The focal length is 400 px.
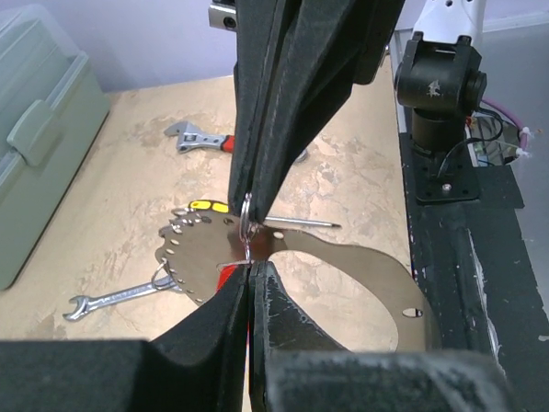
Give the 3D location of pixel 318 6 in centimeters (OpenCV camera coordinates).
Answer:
(1.3, -5.8, 11.3)

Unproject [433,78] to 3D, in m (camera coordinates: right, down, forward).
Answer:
(0.164, -0.131, 0.402)

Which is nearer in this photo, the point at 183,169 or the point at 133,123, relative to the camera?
the point at 183,169

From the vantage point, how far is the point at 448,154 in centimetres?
47.1

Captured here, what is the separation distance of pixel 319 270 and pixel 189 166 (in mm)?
279

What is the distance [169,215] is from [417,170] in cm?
33.7

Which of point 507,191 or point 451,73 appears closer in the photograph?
point 451,73

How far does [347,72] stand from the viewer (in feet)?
0.53

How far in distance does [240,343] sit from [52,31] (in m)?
0.73

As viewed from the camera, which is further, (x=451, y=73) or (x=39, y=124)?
(x=39, y=124)

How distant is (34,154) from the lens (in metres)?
0.56

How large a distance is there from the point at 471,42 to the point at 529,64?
0.26 m

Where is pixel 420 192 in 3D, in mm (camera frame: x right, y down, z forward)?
(175, -16, 470)

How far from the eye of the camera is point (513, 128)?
1.629 ft

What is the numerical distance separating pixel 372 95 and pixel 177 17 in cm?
39.1

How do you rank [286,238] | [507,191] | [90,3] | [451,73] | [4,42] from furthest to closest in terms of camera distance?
1. [90,3]
2. [4,42]
3. [507,191]
4. [451,73]
5. [286,238]

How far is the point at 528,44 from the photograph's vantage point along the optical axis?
59.9 cm

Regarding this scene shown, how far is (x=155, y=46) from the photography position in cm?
78.1

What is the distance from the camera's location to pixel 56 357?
1.31 inches

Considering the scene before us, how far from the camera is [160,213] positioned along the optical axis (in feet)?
1.85

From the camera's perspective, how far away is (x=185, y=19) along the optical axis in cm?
72.7

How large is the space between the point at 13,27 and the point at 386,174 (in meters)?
0.59

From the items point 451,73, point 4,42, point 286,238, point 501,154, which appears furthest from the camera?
point 4,42
